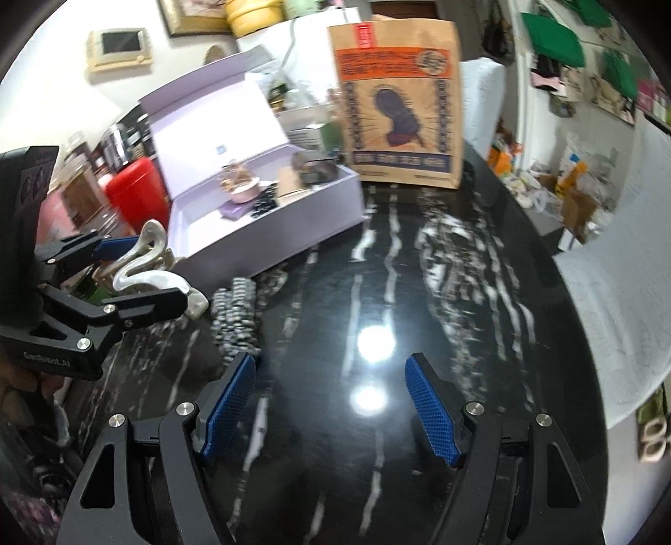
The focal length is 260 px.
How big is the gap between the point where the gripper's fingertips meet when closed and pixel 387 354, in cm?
6.6

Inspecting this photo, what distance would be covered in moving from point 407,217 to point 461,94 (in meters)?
0.172

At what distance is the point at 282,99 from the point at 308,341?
63.8 centimetres

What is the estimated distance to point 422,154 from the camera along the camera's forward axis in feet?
0.941

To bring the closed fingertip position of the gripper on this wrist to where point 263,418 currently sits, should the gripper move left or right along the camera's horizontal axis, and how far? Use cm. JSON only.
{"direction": "left", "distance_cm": 4.9}

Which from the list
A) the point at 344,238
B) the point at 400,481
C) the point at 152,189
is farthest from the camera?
the point at 152,189

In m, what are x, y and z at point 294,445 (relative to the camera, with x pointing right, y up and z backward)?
(-0.024, -0.106, -0.148)

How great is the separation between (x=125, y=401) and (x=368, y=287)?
0.919 feet

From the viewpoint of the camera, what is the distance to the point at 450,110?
0.752 ft

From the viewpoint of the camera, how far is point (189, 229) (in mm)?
378

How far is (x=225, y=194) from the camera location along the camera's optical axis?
0.399 meters

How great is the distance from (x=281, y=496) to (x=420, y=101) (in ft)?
1.308

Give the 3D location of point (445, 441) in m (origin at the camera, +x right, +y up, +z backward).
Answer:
(0.036, -0.049, -0.065)

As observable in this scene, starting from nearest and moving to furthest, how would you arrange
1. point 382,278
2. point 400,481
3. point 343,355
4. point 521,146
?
point 400,481 < point 343,355 < point 382,278 < point 521,146

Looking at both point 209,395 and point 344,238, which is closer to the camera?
point 209,395

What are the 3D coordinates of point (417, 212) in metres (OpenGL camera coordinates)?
(0.102, 0.087, -0.285)

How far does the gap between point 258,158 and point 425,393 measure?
427 millimetres

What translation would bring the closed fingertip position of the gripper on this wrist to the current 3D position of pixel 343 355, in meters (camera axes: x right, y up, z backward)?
(0.009, -0.015, -0.058)

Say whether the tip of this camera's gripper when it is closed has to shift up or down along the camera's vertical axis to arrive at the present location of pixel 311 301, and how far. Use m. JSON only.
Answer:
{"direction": "up", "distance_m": 0.023}

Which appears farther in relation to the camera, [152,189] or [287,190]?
[152,189]

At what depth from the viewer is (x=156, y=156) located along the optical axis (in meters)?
0.380

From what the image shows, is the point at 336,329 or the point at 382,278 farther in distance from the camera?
the point at 382,278

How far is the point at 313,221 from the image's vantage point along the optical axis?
26.5 cm

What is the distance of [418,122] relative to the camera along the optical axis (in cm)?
25.8

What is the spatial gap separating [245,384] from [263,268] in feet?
0.605

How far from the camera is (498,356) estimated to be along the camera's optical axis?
0.509 ft

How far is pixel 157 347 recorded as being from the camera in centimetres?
23.0
